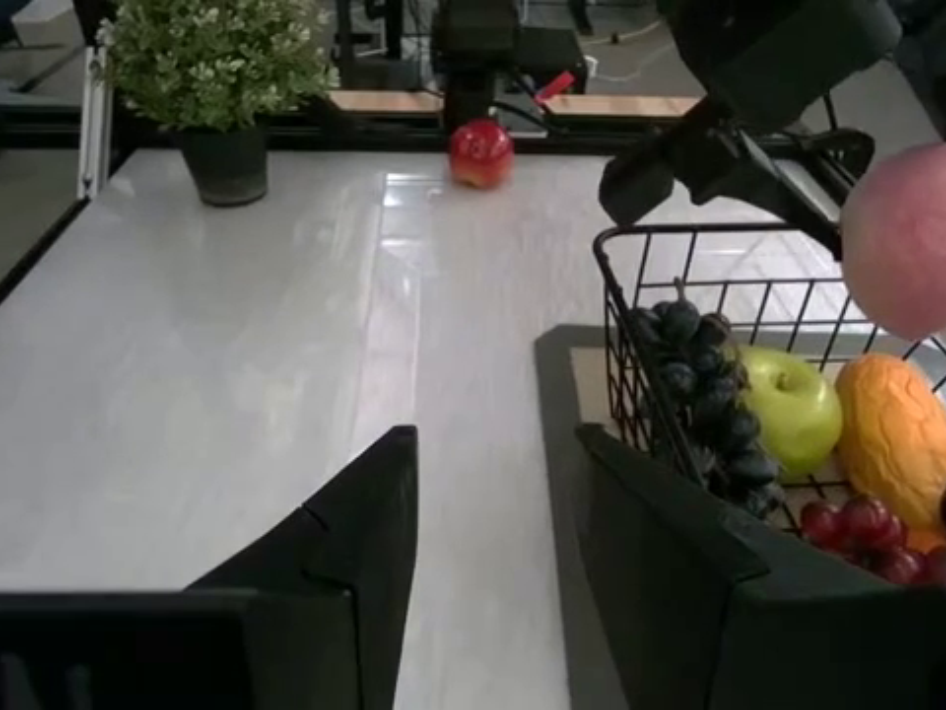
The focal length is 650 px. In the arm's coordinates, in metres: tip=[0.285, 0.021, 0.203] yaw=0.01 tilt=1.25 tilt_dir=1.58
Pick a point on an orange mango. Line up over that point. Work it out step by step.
Orange mango: pixel (895, 438)
Where the gripper would land: below the picture
Error right in the picture ~ 0.210 m
Error up in the picture ~ 0.148 m
Picture right, in the arm's axes = (cos(yaw), sin(yaw)) = (cos(0.01), sin(0.01)) = (1.000, 0.010)
Picture up, in the arm's axes = (-sin(yaw), cos(yaw)) = (-0.010, 1.000)
Move = error right * picture right + error up * picture up = 0.210 * (1.000, 0.010) + 0.148 * (-0.010, 1.000) = (0.209, 0.150) m
New position = tip + move = (0.285, 0.021) + (0.209, 0.150) = (0.494, 0.171) m
Length of the move = sqrt(0.209**2 + 0.150**2) = 0.257 m
Lined up before moving (within 0.02 m)? 0.257 >= 0.02, so no
